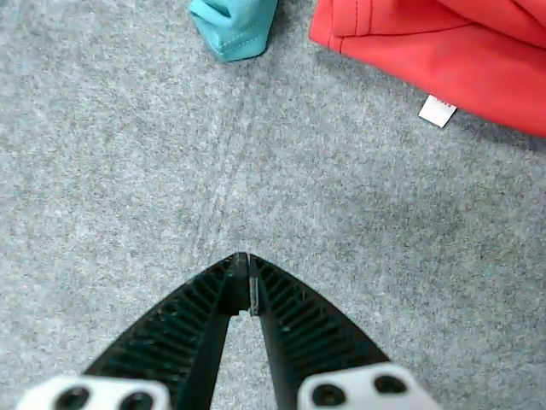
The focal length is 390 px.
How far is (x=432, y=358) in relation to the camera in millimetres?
204

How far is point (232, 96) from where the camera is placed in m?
0.211

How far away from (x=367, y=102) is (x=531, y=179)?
92 mm

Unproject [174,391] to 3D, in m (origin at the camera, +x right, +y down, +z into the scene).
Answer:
(-0.017, 0.037, 0.075)

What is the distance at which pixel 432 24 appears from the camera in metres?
0.181

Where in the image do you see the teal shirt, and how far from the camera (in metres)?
(231,26), 0.181 metres

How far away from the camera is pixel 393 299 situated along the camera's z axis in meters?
0.205

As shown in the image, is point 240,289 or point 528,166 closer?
point 240,289

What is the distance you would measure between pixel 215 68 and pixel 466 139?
5.42 inches

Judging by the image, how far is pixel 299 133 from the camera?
0.208 m

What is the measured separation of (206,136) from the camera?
0.696ft

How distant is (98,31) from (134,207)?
100 mm

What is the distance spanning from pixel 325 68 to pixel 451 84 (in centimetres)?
6.2

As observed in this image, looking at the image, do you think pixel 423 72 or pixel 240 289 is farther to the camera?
pixel 423 72

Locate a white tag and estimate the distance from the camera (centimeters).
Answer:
[437,110], 20.2 centimeters

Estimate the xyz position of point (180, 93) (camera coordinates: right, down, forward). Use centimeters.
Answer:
(-4.5, -5.9, 21.3)

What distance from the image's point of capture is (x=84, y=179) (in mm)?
219

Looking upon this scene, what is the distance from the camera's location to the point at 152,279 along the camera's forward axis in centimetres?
21.6
